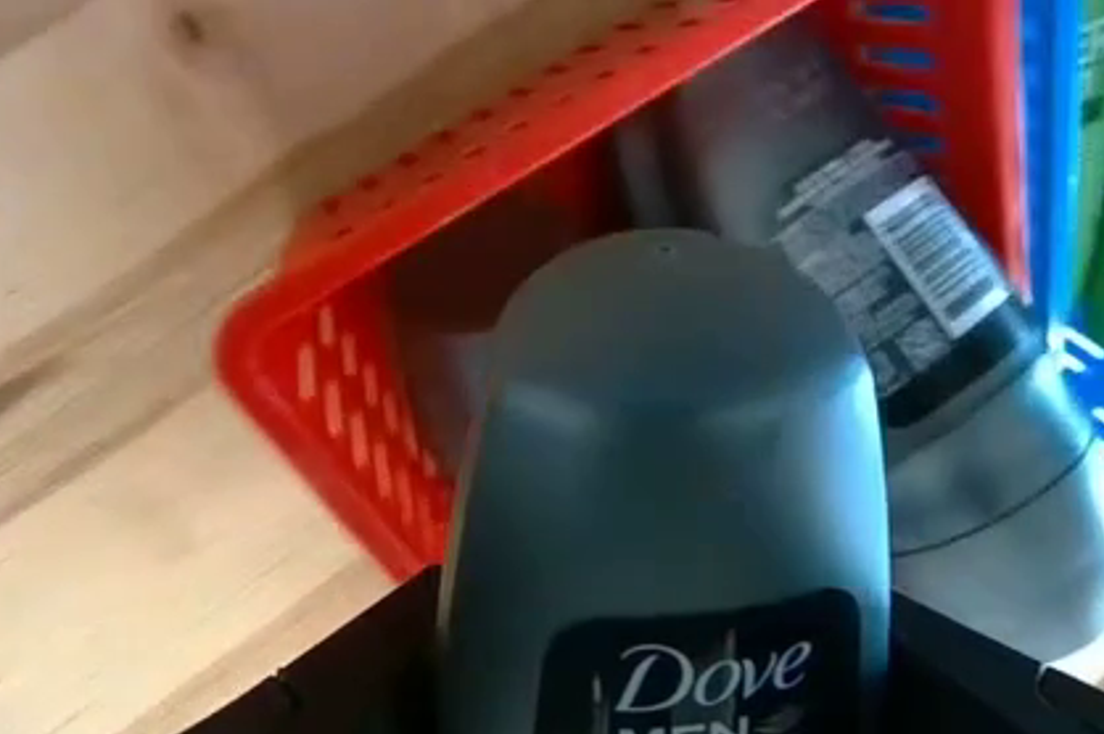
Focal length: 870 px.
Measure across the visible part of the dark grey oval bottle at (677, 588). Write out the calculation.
True span ≈ 4.1 cm
Edges: (445, 588), (888, 588)
Apparent span = 888 − 445 = 443 px
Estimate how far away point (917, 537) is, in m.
0.13
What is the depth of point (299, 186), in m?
0.15
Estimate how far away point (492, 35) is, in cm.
14.6
